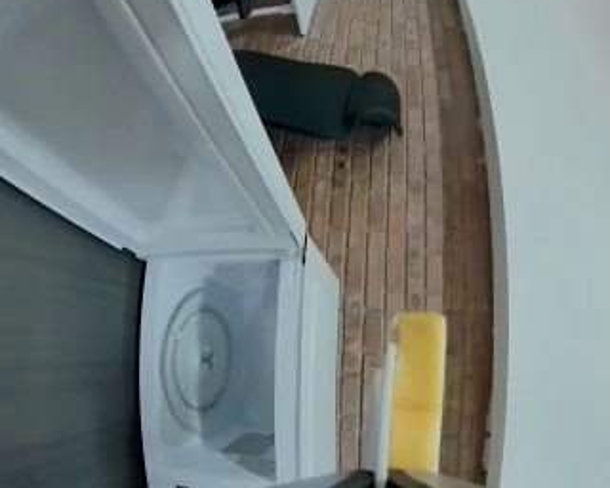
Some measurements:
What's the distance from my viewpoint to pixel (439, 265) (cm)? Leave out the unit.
79.0
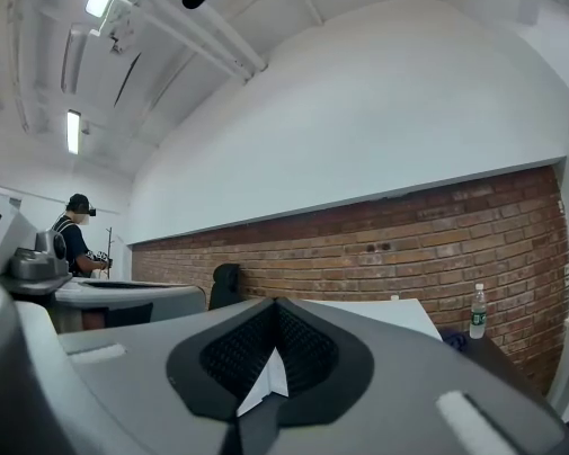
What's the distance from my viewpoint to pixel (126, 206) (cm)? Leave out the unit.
310.3
